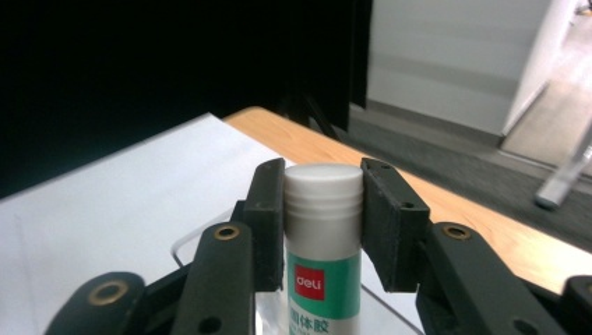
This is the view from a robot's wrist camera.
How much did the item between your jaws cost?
I can't tell what it cost from this photo.
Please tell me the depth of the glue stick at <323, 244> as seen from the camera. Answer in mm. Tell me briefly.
It's roughly 90 millimeters from the lens.
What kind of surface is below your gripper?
A wooden tabletop partly covered in white
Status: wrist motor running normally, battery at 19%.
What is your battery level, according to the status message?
The status message says the battery is at 19%.
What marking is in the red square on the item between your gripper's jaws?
The red square has the word "deli" on it in white letters.
